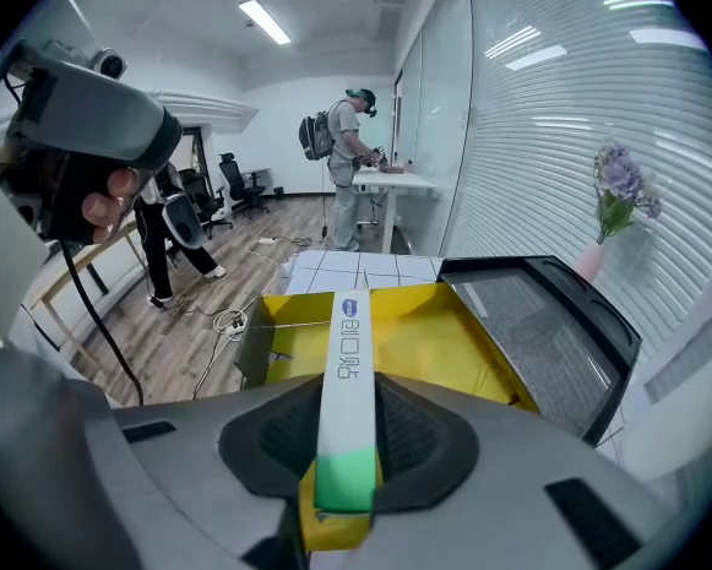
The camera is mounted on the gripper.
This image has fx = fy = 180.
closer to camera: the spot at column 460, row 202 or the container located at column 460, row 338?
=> container located at column 460, row 338
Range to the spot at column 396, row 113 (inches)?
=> 97.5
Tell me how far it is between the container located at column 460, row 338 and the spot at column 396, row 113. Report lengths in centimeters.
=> 382.3
